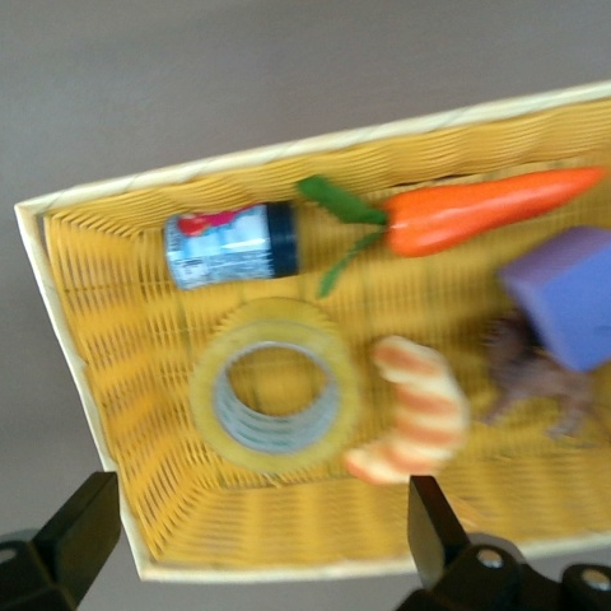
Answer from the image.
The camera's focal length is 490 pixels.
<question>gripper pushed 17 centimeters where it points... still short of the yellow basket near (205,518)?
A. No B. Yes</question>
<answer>B. Yes</answer>
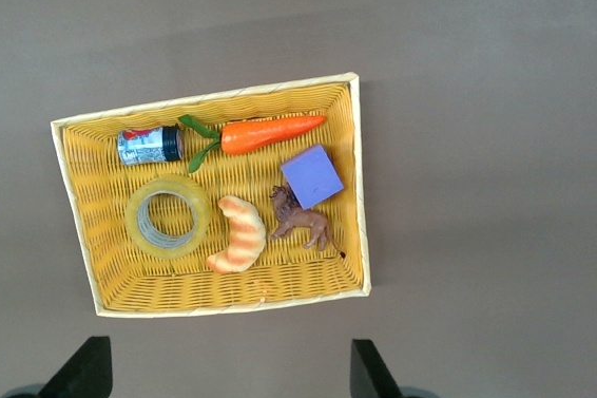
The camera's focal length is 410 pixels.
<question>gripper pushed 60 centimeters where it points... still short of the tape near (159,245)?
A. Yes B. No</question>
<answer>B. No</answer>
